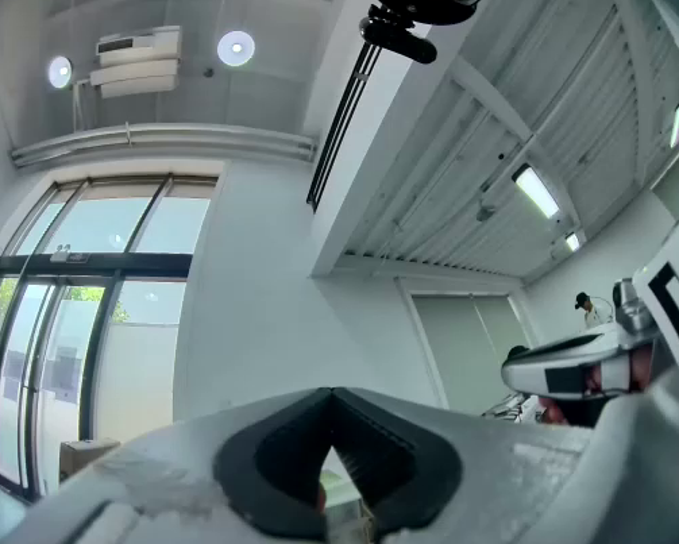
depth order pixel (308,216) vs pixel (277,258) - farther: Pixel (308,216)
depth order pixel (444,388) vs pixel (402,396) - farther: Pixel (444,388)
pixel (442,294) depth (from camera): 288 cm
